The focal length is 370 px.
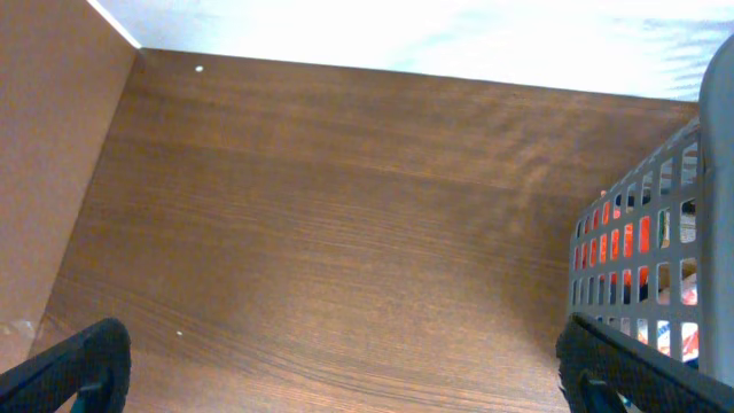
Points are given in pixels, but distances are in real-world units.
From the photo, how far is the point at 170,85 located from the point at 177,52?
0.057 m

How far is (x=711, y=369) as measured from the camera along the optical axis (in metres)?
0.159

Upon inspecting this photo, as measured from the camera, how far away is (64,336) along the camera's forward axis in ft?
1.562

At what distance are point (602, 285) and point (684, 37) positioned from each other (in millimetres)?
274

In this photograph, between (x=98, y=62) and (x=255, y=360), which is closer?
(x=255, y=360)

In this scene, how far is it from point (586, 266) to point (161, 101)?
23.47 inches

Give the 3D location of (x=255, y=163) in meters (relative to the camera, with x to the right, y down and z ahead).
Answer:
(-0.154, -0.060, 0.508)

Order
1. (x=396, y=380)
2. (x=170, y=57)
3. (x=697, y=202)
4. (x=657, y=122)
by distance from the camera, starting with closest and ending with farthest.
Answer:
(x=697, y=202)
(x=396, y=380)
(x=657, y=122)
(x=170, y=57)

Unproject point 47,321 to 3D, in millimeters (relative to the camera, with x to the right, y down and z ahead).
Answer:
(-420, 149, 483)

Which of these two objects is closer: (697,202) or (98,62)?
(697,202)

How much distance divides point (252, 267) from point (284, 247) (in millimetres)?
48

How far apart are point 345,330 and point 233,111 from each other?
0.340 metres

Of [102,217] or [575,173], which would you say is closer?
[575,173]

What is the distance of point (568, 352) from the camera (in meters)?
0.091

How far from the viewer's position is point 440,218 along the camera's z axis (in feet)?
1.524

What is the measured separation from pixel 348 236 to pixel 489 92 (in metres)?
0.270

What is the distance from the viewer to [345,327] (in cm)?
44.4

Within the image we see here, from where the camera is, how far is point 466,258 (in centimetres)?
45.0

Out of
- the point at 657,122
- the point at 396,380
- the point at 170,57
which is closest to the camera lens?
the point at 396,380

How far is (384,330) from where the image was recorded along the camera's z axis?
0.439m

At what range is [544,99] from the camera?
49.0cm

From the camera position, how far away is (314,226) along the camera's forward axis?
47.8 cm

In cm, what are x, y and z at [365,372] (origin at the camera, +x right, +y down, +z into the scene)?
(-0.4, 19.0, 43.0)
